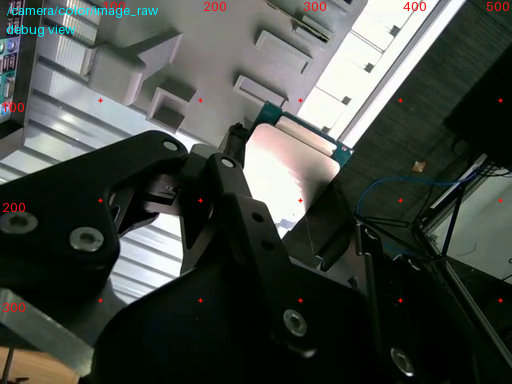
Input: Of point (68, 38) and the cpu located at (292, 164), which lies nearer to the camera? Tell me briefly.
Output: The cpu located at (292, 164), by the look of it.
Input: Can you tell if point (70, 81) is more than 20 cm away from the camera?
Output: yes
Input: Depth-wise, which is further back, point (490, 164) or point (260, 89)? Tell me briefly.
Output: Point (490, 164) is more distant.
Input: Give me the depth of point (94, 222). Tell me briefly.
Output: About 6.9 cm from the camera.
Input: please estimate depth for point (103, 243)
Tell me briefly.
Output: Depth: 6.6 cm.
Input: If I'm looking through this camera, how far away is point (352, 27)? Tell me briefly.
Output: It's about 29.8 cm away.
